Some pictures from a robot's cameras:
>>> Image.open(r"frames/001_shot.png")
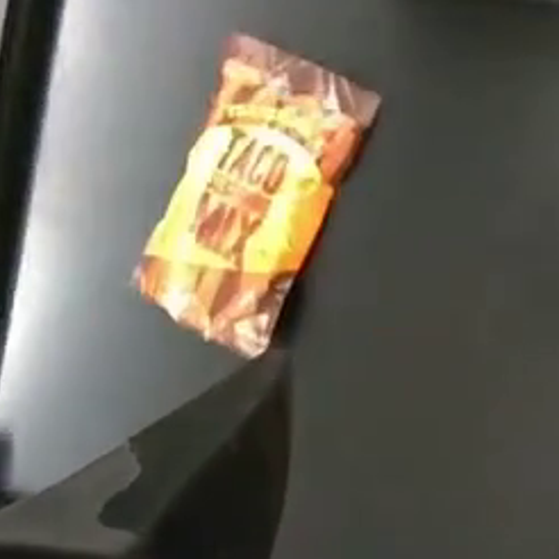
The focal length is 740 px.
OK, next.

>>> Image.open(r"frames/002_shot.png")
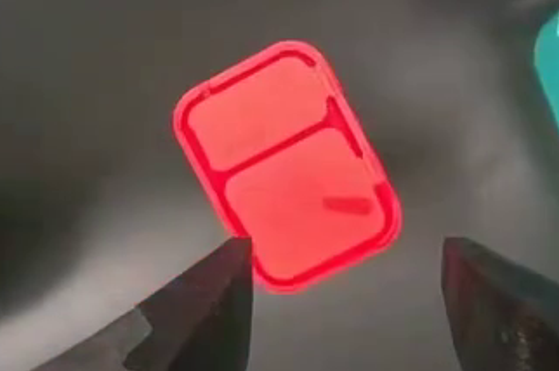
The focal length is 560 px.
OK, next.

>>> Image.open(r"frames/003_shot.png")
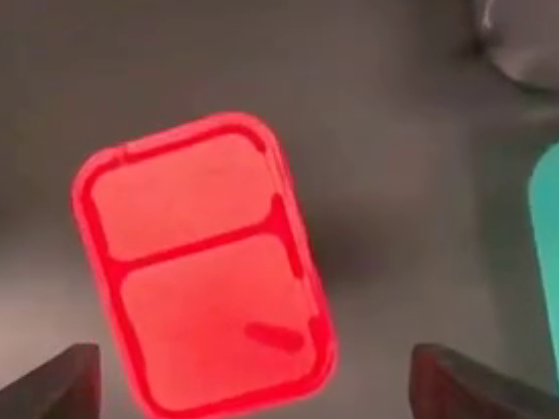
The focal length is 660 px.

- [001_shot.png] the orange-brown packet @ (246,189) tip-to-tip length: 12.5cm
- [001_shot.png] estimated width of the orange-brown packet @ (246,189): 6.7cm
